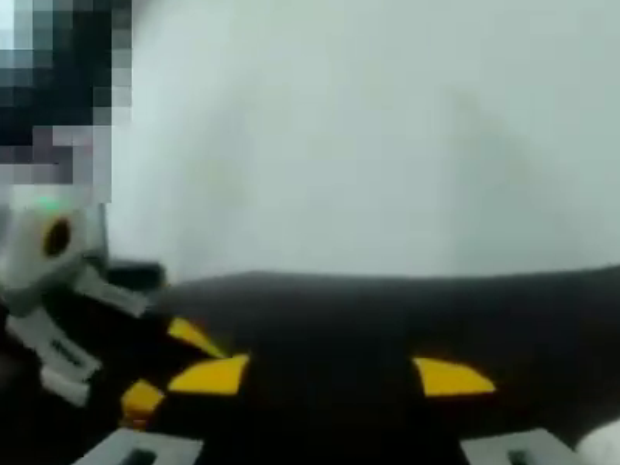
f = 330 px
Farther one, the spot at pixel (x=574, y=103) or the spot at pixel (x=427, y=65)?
spot at pixel (x=427, y=65)
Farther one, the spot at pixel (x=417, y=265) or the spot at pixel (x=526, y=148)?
spot at pixel (x=417, y=265)
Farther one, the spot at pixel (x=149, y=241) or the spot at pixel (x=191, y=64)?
spot at pixel (x=149, y=241)
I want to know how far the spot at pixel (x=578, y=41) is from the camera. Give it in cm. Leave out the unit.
31.2
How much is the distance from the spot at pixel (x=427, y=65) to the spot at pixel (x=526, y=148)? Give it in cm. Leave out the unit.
23.6
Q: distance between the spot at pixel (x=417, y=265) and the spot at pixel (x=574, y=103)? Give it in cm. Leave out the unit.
40.4
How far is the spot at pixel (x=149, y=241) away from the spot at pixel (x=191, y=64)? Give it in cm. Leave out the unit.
91.4
